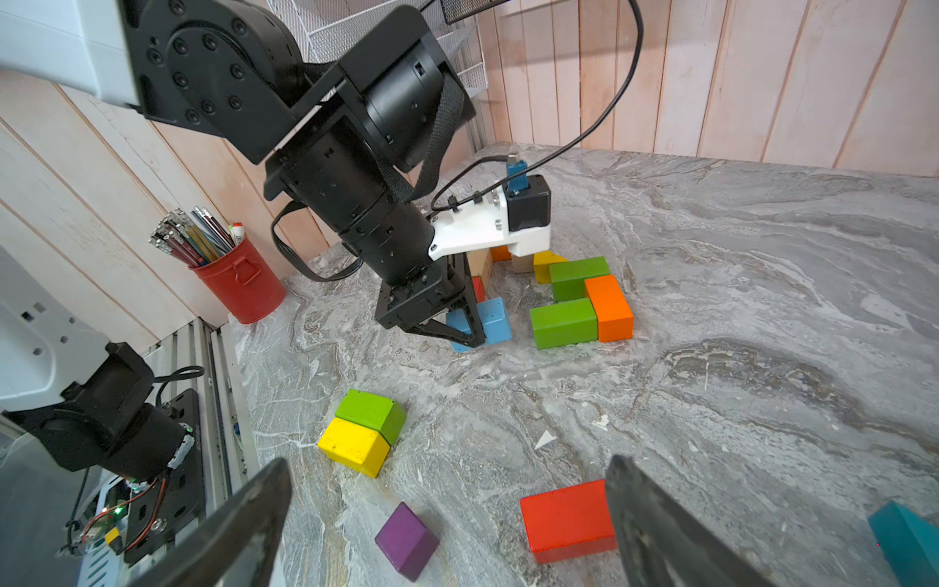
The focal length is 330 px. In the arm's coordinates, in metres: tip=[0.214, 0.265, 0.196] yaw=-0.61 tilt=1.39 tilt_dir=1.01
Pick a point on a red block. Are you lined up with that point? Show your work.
Red block: pixel (569, 524)
Spot straight below the gripper: below the picture
Offset right in the picture ≈ 0.029 m
Offset up in the picture ≈ 0.036 m
Picture right, in the arm's axes = (cos(yaw), sin(yaw)) = (cos(-0.61), sin(-0.61)) = (0.820, -0.573)
Picture up, in the arm's axes = (-sin(yaw), cos(yaw)) = (0.573, 0.820)
Move = offset right * picture right + offset up * picture up = 0.029 * (0.820, -0.573) + 0.036 * (0.573, 0.820) = (0.044, 0.013) m
Target = tip + move = (0.214, 0.265) + (0.044, 0.013) = (0.258, 0.278) m
Distance to move = sqrt(0.044^2 + 0.013^2) = 0.046 m
Lined up (within 0.02 m)? 0.046 >= 0.02, so no
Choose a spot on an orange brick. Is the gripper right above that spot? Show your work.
Orange brick: pixel (604, 292)
Spot straight below the gripper: below the picture
Offset right in the picture ≈ 0.116 m
Offset up in the picture ≈ 0.219 m
Picture right, in the arm's axes = (cos(yaw), sin(yaw)) = (cos(-0.61), sin(-0.61)) = (0.820, -0.573)
Picture up, in the arm's axes = (-sin(yaw), cos(yaw)) = (0.573, 0.820)
Move = offset right * picture right + offset up * picture up = 0.116 * (0.820, -0.573) + 0.219 * (0.573, 0.820) = (0.221, 0.113) m
Target = tip + move = (0.214, 0.265) + (0.221, 0.113) = (0.435, 0.378) m
Distance to move = sqrt(0.221^2 + 0.113^2) = 0.248 m
Lined up (within 0.02 m)? 0.248 >= 0.02, so no
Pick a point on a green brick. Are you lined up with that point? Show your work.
Green brick: pixel (562, 323)
Spot straight below the gripper: below the picture
Offset right in the picture ≈ 0.067 m
Offset up in the picture ≈ 0.192 m
Picture right, in the arm's axes = (cos(yaw), sin(yaw)) = (cos(-0.61), sin(-0.61)) = (0.820, -0.573)
Picture up, in the arm's axes = (-sin(yaw), cos(yaw)) = (0.573, 0.820)
Move = offset right * picture right + offset up * picture up = 0.067 * (0.820, -0.573) + 0.192 * (0.573, 0.820) = (0.165, 0.119) m
Target = tip + move = (0.214, 0.265) + (0.165, 0.119) = (0.379, 0.384) m
Distance to move = sqrt(0.165^2 + 0.119^2) = 0.203 m
Lined up (within 0.02 m)? 0.203 >= 0.02, so no
